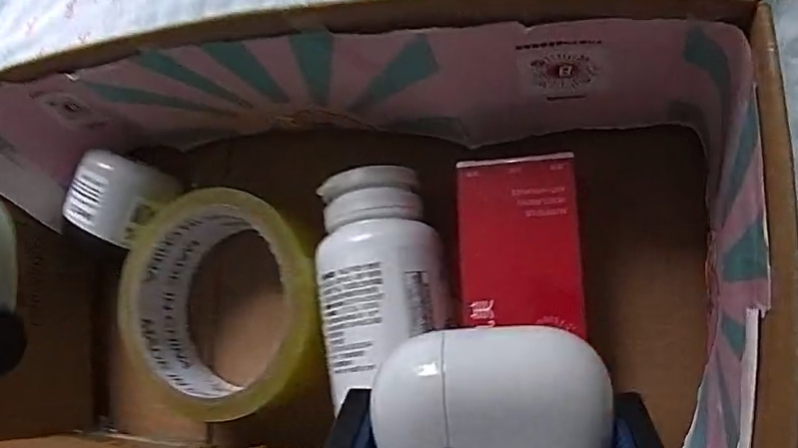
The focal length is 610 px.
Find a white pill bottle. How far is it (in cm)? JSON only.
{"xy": [380, 272], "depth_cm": 19.4}
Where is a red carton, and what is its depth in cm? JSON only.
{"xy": [519, 242], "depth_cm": 18.8}
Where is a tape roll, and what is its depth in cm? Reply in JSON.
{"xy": [210, 302], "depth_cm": 24.3}
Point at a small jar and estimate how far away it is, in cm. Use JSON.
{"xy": [115, 198], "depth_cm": 21.2}
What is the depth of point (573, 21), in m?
0.151
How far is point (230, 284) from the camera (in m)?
0.242
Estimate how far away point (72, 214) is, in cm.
21.1
